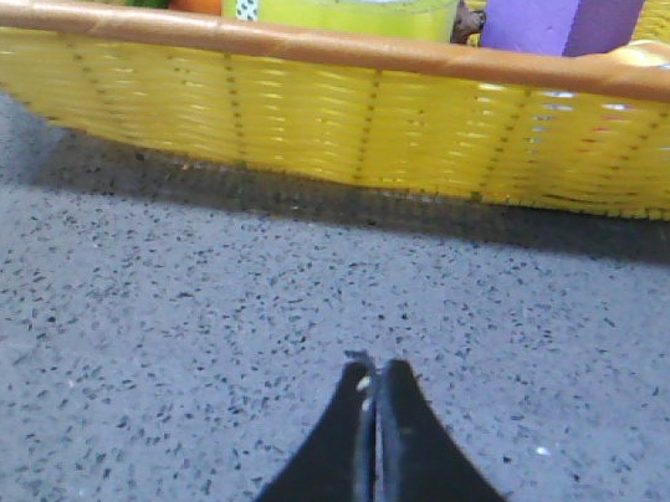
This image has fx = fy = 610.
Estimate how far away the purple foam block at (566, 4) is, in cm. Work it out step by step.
Real size ≈ 8.4 cm
Edges: (486, 4), (643, 4)
Size in pixels = 643 − 486 = 157 px
Distance from the camera = focal length × real size / size in pixels = 610 × 8.4 / 157 = 32.6 cm
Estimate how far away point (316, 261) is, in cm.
20.9
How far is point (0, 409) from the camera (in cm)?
15.1
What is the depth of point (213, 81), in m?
0.19
